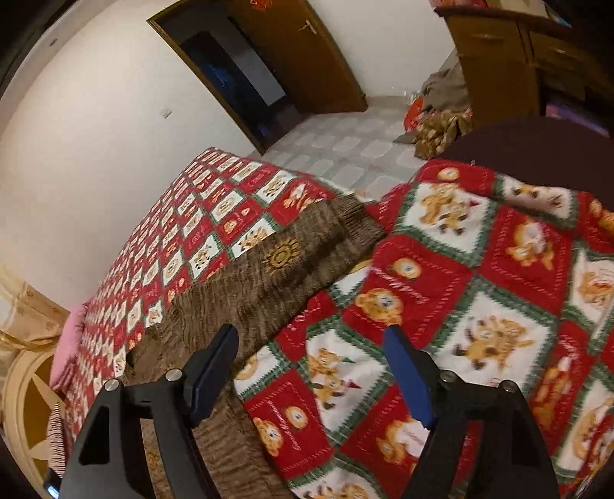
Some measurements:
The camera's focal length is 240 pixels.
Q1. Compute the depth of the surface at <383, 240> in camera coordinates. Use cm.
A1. approx. 21.8 centimetres

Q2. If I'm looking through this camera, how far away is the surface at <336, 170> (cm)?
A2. approx. 142.1 centimetres

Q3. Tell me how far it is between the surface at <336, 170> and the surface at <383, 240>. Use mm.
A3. approx. 1341 millimetres

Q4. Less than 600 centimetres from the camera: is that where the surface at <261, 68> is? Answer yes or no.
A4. yes

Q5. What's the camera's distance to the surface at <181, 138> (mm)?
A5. approx. 1601 millimetres

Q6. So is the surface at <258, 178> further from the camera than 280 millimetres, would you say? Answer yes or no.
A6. yes

